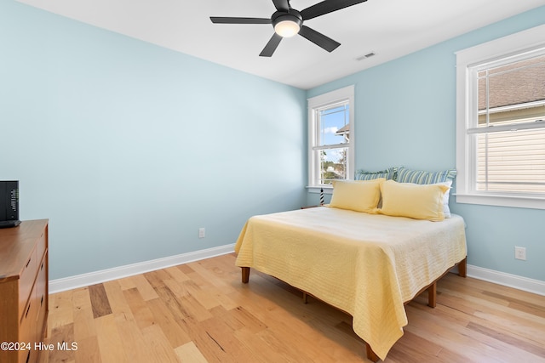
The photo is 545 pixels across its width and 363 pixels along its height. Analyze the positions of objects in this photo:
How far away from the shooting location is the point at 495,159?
8.45ft

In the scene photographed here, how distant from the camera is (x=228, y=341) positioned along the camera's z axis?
5.44 ft

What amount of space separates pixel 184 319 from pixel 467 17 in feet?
11.9

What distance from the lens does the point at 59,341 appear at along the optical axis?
5.45ft

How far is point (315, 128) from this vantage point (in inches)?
177

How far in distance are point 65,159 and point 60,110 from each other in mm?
461

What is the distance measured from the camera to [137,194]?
9.18 ft

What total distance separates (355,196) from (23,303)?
2.77 m

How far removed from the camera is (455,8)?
226 centimetres

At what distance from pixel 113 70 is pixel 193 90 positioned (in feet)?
2.84

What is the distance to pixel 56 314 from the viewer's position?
197 cm

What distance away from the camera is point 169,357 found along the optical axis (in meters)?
1.51

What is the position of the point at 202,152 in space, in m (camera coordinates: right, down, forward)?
(-0.91, -0.38, 3.29)

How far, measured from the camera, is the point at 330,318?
6.25 feet

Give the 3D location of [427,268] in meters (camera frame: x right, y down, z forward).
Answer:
(1.15, 0.64, 1.87)

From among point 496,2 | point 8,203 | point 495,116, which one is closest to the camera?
point 8,203

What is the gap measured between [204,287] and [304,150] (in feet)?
9.48

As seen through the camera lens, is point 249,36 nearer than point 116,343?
No

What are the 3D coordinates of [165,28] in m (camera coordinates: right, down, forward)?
(-1.09, -1.56, 2.58)

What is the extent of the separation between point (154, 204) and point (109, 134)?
87cm

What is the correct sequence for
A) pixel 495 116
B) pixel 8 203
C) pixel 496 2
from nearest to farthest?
pixel 8 203, pixel 496 2, pixel 495 116

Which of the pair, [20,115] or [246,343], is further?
[20,115]

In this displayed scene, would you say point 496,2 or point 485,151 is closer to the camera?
point 496,2
